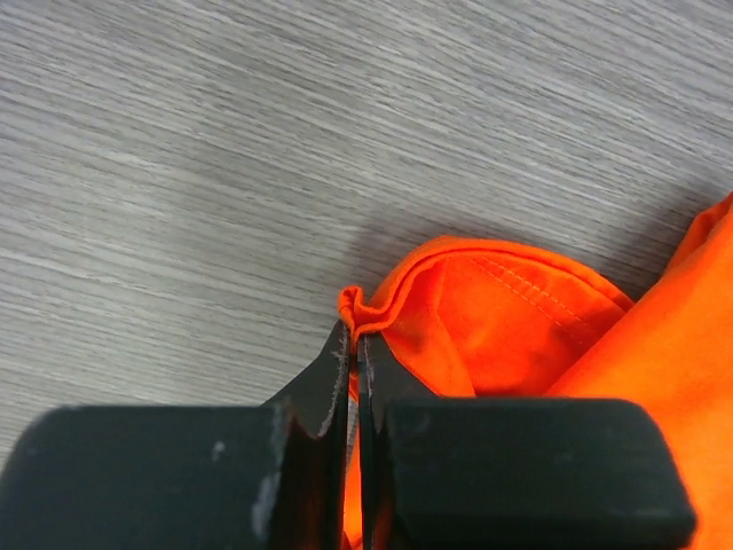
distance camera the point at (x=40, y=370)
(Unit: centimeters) The distance from the camera to the point at (x=40, y=370) comes out to 14.6 cm.
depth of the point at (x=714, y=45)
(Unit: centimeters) The distance from the camera to the point at (x=714, y=45) is 15.5 cm.
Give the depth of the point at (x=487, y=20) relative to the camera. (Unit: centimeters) The distance between the lens and the point at (x=487, y=20) is 14.4 cm.
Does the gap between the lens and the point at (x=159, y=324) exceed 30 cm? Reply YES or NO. NO
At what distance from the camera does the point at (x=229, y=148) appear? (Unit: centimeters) The camera is separated from the point at (x=229, y=148) by 14.1 cm.
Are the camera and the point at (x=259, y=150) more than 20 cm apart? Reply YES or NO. NO
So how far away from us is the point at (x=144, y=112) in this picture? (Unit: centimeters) The distance between the lens and the point at (x=144, y=112) is 13.6 cm.
